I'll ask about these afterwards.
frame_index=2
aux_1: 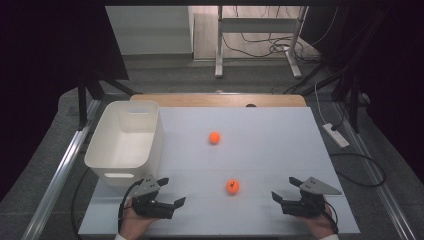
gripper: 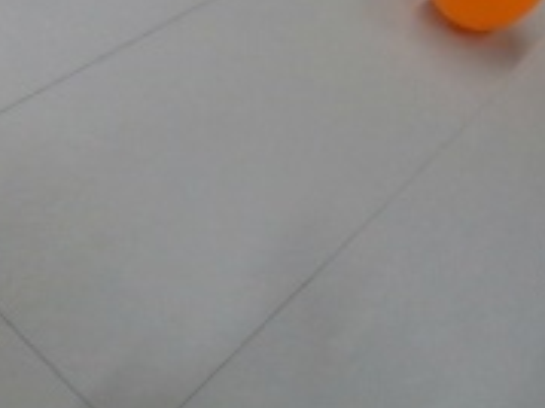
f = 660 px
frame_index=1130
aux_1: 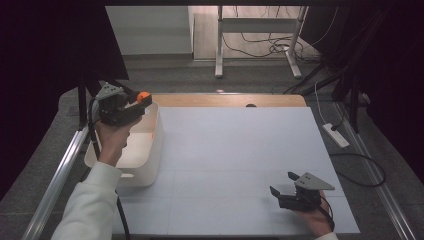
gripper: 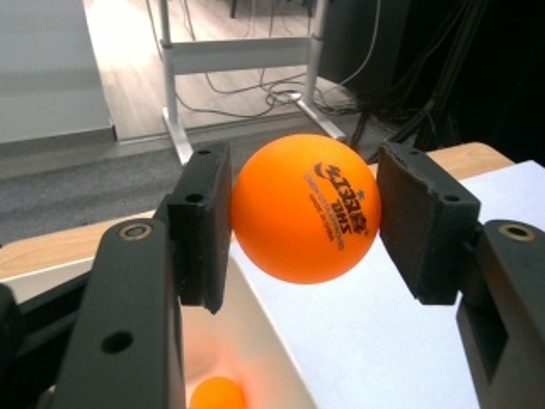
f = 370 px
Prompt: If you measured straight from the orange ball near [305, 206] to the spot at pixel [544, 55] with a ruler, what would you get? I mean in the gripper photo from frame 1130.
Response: Around 1.599 metres.

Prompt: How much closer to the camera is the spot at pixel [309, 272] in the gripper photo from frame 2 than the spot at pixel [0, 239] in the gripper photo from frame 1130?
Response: 1.090 metres.

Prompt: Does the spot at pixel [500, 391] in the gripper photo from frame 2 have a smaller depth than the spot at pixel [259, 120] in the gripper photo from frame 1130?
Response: Yes.

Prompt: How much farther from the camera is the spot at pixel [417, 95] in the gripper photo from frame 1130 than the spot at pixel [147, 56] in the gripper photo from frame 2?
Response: 1.592 metres.

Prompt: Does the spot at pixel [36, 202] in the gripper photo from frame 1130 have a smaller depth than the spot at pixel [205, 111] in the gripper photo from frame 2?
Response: No.

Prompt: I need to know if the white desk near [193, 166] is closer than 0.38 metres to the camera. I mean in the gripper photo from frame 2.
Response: Yes.

